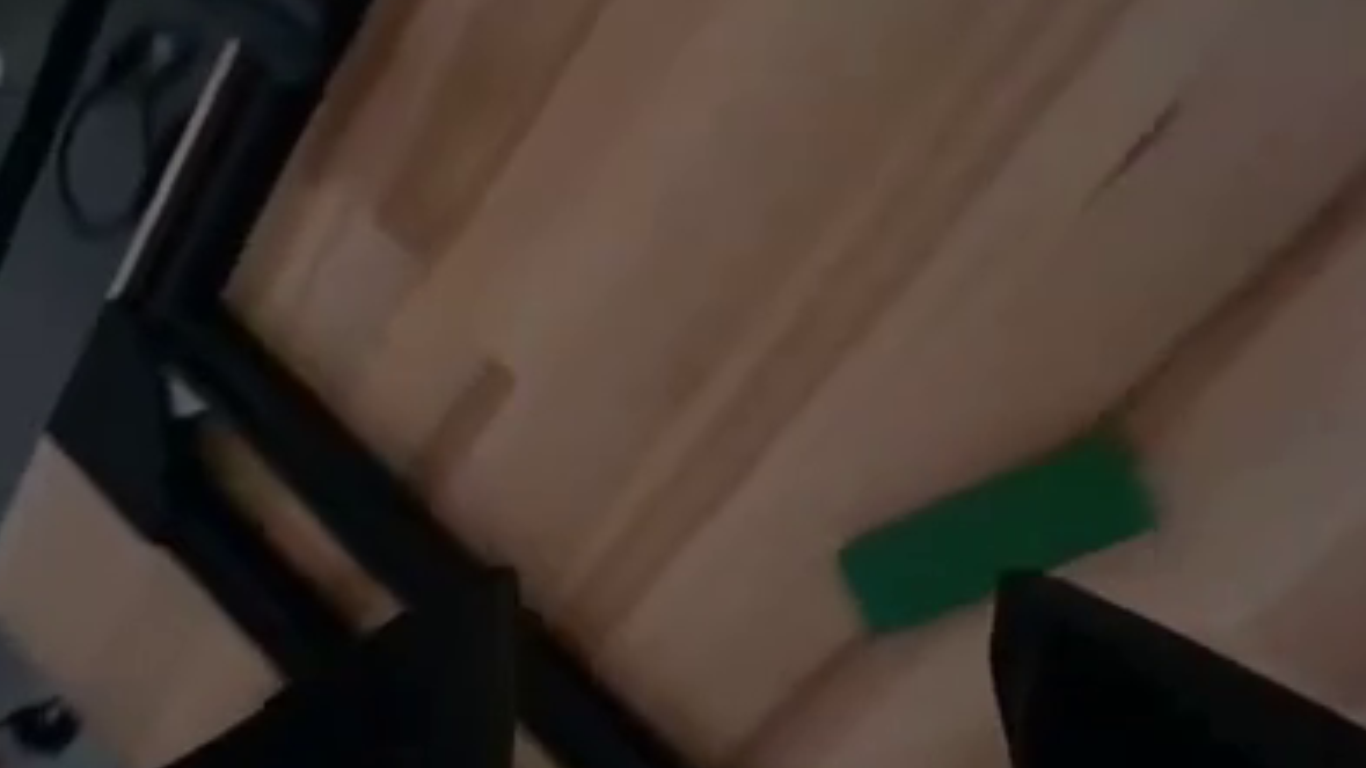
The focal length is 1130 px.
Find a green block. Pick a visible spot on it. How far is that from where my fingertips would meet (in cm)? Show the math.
Where the fingertips would meet: pixel (765, 632), depth ≈ 11.0 cm
Green block: pixel (995, 526), depth ≈ 26.5 cm
Ahead = object depth - fingertip depth = 26.5 - 11.0 = 15.5 cm
Right of the fingertips ≈ 6.9 cm
Down from the fingertips ≈ 0.2 cm
Total distance = sqrt(ahead^2 + right^2 + down^2) = sqrt(15.5^2 + 6.9^2 + 0.2^2) = 17.0 cm
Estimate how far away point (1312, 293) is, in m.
0.24
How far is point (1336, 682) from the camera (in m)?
0.25
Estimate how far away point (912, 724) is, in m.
0.29
